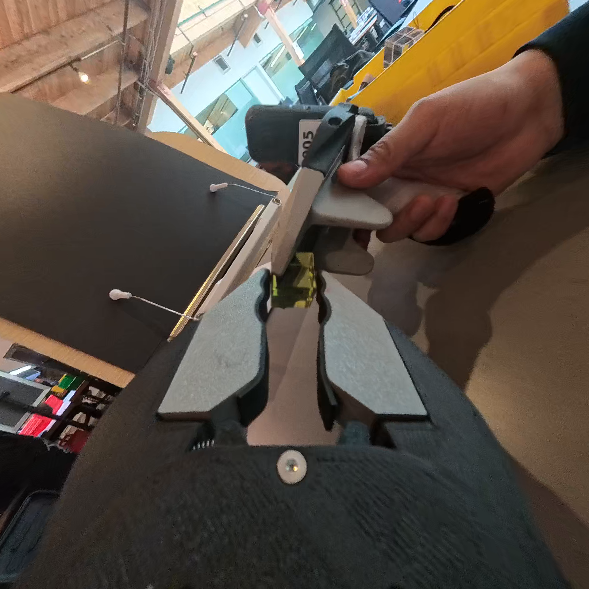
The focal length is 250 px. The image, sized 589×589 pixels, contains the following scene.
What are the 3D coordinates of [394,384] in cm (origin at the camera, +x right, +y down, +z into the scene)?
(2.9, 2.6, 7.1)

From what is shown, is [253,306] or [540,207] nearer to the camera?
[253,306]

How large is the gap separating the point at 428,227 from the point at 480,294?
0.056 m

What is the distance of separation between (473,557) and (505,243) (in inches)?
7.64

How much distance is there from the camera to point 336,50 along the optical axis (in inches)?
73.09

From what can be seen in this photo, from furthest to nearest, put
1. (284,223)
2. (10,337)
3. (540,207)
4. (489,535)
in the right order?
(10,337), (540,207), (284,223), (489,535)

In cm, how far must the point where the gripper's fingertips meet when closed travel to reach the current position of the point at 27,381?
200.2

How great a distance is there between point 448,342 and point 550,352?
46 mm

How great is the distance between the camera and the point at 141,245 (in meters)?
0.274

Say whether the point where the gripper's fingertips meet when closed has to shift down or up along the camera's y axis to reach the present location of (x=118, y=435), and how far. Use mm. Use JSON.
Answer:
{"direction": "down", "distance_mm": 48}

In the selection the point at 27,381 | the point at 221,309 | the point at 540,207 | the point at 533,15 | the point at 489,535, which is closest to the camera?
the point at 489,535

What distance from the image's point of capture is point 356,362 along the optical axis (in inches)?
3.05

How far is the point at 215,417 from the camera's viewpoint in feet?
0.208

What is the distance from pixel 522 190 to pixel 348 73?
2107 millimetres

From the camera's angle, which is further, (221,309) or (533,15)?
(533,15)

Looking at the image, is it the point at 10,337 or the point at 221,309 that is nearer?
the point at 221,309

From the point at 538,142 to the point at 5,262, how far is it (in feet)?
1.449

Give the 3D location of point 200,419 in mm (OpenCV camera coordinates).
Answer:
(-24, 32, 63)

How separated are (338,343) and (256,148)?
0.215 m

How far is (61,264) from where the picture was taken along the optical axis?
245mm

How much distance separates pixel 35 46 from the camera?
118.60 inches

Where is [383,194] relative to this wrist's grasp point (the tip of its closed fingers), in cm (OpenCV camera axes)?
(6.1, -5.4, 1.7)

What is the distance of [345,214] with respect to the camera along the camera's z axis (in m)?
0.138

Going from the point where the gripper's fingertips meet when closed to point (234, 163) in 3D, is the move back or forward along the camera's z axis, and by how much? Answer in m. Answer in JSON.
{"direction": "forward", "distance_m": 0.227}

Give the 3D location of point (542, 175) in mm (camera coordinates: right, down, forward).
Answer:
(186, -89, 185)

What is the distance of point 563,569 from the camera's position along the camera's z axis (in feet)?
0.278

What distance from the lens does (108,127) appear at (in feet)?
1.177
